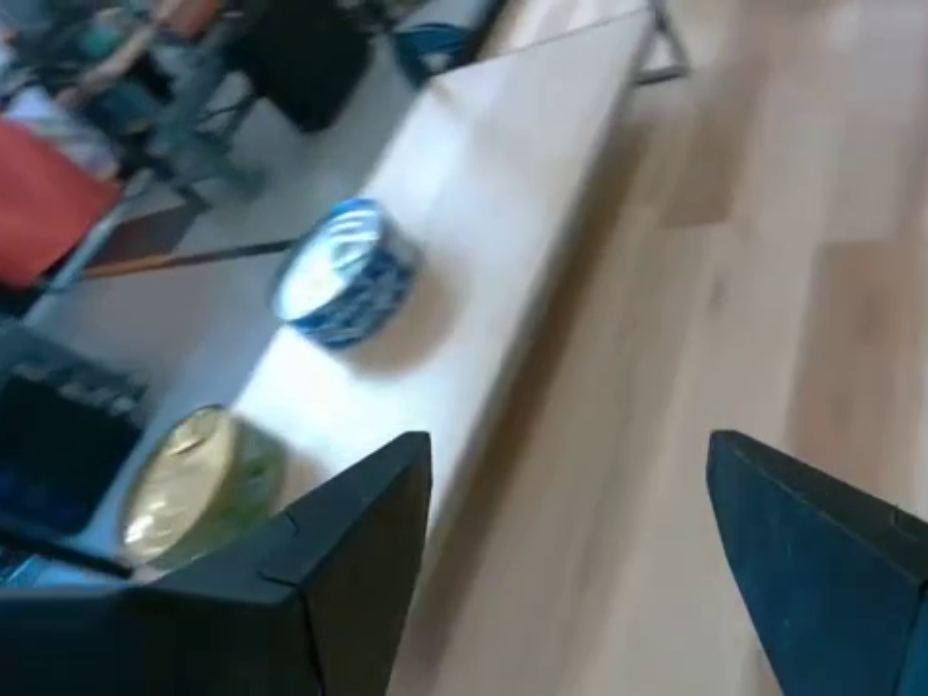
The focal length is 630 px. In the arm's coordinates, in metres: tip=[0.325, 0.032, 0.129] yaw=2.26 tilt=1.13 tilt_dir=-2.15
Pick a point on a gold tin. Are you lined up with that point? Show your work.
Gold tin: pixel (198, 482)
Where the gripper would land if lowered straight down: (784, 651)
Offset right in the picture ≈ -0.236 m
Offset up in the picture ≈ 0.091 m
Picture right, in the arm's axes = (cos(yaw), sin(yaw)) = (cos(2.26), sin(2.26)) = (-0.636, 0.772)
Picture up, in the arm's axes = (-sin(yaw), cos(yaw)) = (-0.772, -0.636)
Move = offset right × picture right + offset up × picture up = -0.236 × (-0.636, 0.772) + 0.091 × (-0.772, -0.636) = (0.080, -0.240) m
Goal = tip + move = (0.325, 0.032) + (0.080, -0.240) = (0.405, -0.208) m
Length of the move = √(0.080² + (-0.240)²) = 0.253 m
Lined up (within 0.02 m)? 0.253 ≥ 0.02, so no
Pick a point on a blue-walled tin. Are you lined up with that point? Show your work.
Blue-walled tin: pixel (347, 271)
Where the gripper would land if lowered straight down: (784, 651)
Offset right in the picture ≈ -0.158 m
Offset up in the picture ≈ 0.192 m
Picture right, in the arm's axes = (cos(yaw), sin(yaw)) = (cos(2.26), sin(2.26)) = (-0.636, 0.772)
Picture up, in the arm's axes = (-sin(yaw), cos(yaw)) = (-0.772, -0.636)
Move = offset right × picture right + offset up × picture up = -0.158 × (-0.636, 0.772) + 0.192 × (-0.772, -0.636) = (-0.048, -0.244) m
Goal = tip + move = (0.325, 0.032) + (-0.048, -0.244) = (0.277, -0.212) m
Length of the move = √((-0.048)² + (-0.244)²) = 0.249 m
Lined up (within 0.02 m)? 0.249 ≥ 0.02, so no
